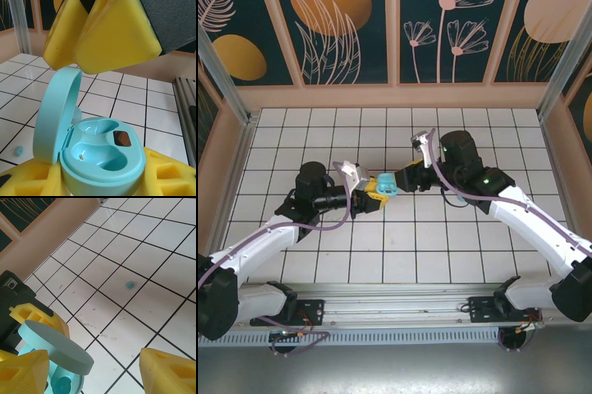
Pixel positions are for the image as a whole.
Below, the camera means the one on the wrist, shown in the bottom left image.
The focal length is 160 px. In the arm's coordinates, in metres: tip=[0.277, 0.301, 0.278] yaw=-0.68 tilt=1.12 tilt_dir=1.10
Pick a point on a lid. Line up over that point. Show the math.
Lid: at (55, 345)
Going straight down, the gripper lands at: (151, 393)
Offset right in the picture ≈ -0.023 m
Offset up in the picture ≈ 0.008 m
Picture right, in the arm's axes = (cos(yaw), sin(yaw)) = (cos(-0.68), sin(-0.68)) = (0.778, -0.629)
Picture up, in the arm's axes = (-sin(yaw), cos(yaw)) = (0.629, 0.778)
Move = offset right × picture right + offset up × picture up = -0.023 × (0.778, -0.629) + 0.008 × (0.629, 0.778) = (-0.013, 0.021) m
New position = tip + move = (0.277, 0.301) + (-0.013, 0.021) = (0.264, 0.322) m
Distance to move = √((-0.013)² + 0.021²) = 0.025 m
Lined up already (within 0.02 m)? 0.025 ≥ 0.02, so no
